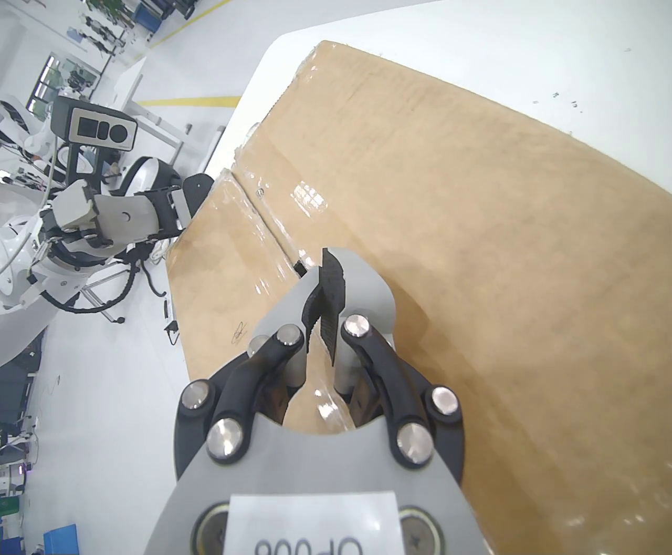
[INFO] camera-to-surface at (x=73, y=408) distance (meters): 2.44
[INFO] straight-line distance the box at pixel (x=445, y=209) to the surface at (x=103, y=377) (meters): 3.10
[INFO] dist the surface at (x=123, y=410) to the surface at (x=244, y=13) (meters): 3.72
